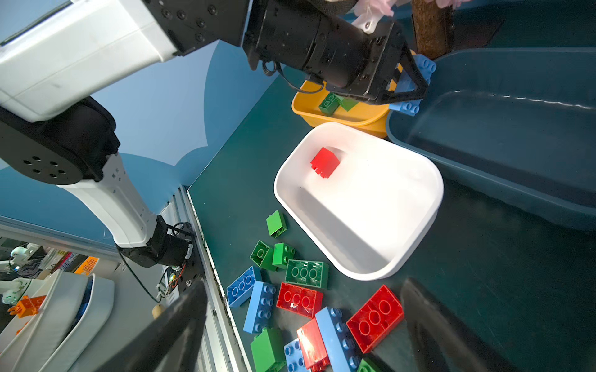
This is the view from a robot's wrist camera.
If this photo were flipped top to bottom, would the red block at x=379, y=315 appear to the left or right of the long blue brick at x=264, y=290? right
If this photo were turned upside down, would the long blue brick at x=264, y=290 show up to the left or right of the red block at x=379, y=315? right
